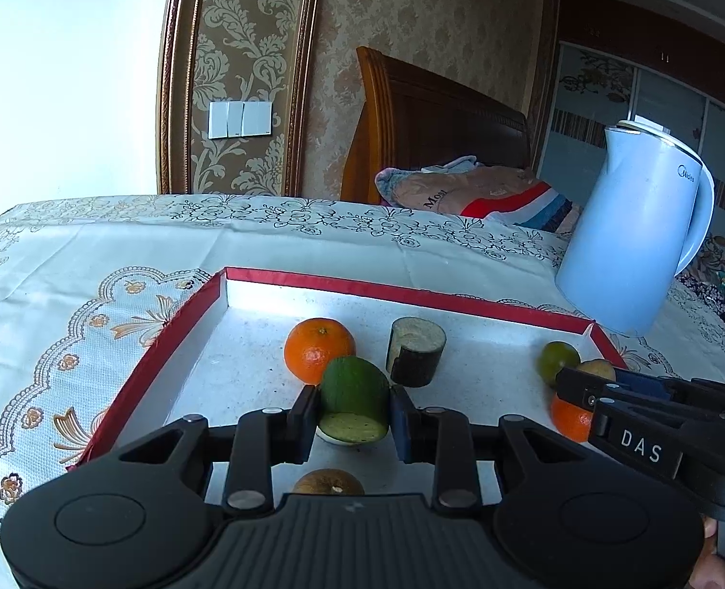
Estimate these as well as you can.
The spot at pixel <471, 118> lies at roughly 1540 mm from the camera.
The z-distance from the camera to the spot at pixel <652, 306> is 327 mm.
The spot at pixel <576, 378> is at a depth of 164 mm.
From the viewpoint, the spot at pixel <547, 153> is farther than the spot at pixel <589, 278> by approximately 2717 mm.
